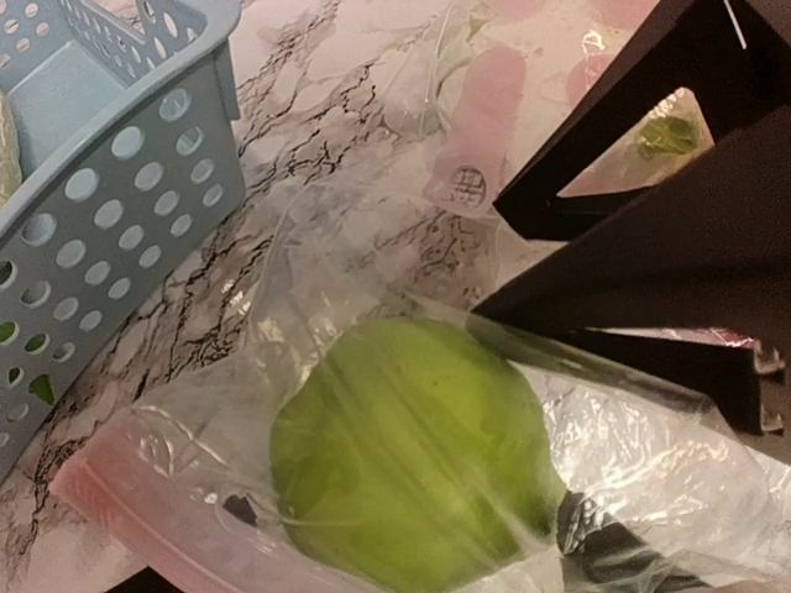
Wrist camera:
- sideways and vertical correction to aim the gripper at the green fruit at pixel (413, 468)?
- 0.1 cm to the right and 2.7 cm up
